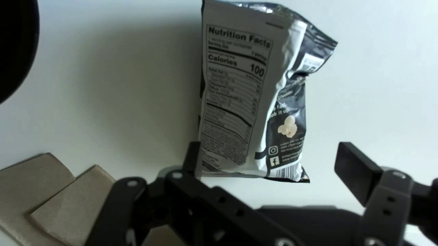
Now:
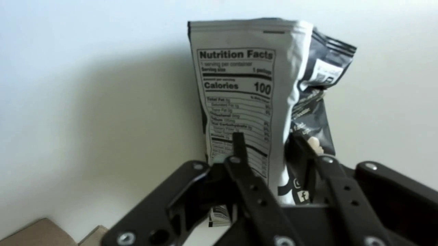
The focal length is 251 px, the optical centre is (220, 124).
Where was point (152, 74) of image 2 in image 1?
[160, 38]
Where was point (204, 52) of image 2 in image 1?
[213, 28]
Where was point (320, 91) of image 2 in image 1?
[303, 77]
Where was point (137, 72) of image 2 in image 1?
[146, 34]
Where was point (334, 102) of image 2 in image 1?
[315, 87]
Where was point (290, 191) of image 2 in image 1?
[264, 157]
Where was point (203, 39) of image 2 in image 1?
[214, 17]
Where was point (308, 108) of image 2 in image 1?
[291, 91]
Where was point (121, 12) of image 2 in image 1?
out of view
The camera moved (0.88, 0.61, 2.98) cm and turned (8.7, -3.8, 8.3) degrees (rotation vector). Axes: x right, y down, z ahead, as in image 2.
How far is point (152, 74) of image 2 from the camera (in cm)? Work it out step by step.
Same point in image 1: (160, 38)
Lens distortion: small
Without the rotation = (160, 38) rotated by (-8.7, 3.8, -8.3) degrees = (171, 87)
Parallax in x = 171 - 152 = 19 px
Pixels from centre = 171 - 220 = -49 px
Depth = (focal length · move right - pixels from centre · move ahead) / parallax = (251 · 0.88 - (-49) · 2.98) / 19 = (220.88 - (-146.02)) / 19 = 366.9 / 19 = 19.3 cm
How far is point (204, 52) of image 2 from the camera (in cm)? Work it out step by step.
Same point in image 1: (213, 28)
Lens distortion: small
Without the rotation = (213, 28) rotated by (-8.7, 3.8, -8.3) degrees = (219, 70)
Parallax in y = 70 - 52 = 18 px
Pixels from centre = 70 - 124 = -54 px
Depth = (focal length · move down - pixels from centre · move ahead) / parallax = (251 · 0.61 - (-54) · 2.98) / 18 = (153.11 - (-160.92)) / 18 = 314.03 / 18 = 17.4 cm
